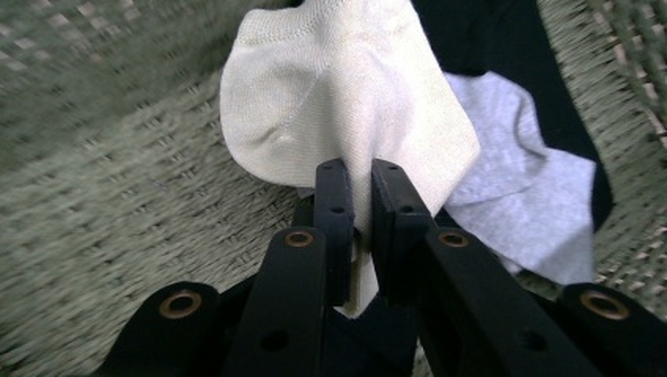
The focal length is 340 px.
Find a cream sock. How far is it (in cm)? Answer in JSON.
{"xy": [337, 91], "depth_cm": 10.4}
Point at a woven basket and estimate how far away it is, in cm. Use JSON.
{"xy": [136, 211], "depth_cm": 16.5}
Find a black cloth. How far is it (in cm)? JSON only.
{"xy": [485, 33], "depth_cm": 19.2}
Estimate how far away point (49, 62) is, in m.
0.158
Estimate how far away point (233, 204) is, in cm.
17.3
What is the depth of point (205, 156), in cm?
17.2
